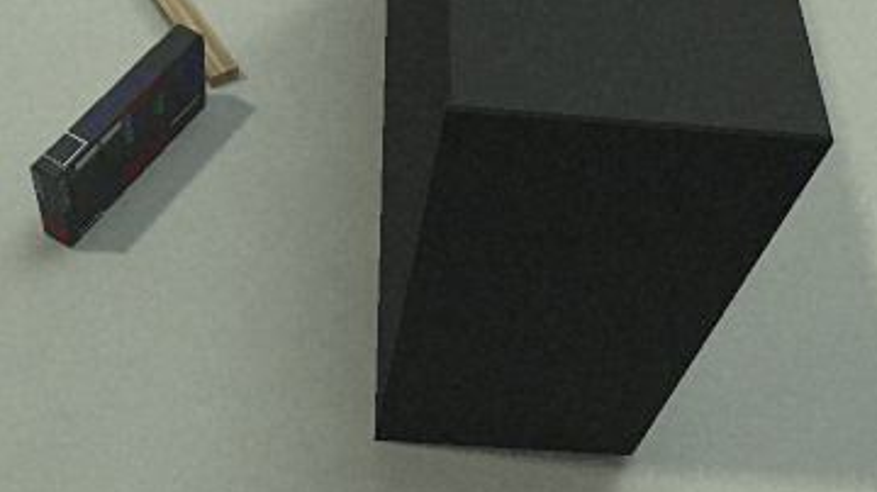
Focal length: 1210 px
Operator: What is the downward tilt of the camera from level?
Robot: about 55°
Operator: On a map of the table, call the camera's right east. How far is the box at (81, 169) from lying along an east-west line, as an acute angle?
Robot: about 61°
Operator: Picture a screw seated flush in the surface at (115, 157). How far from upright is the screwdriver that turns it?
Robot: about 90°
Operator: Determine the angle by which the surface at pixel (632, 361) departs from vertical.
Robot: about 0°
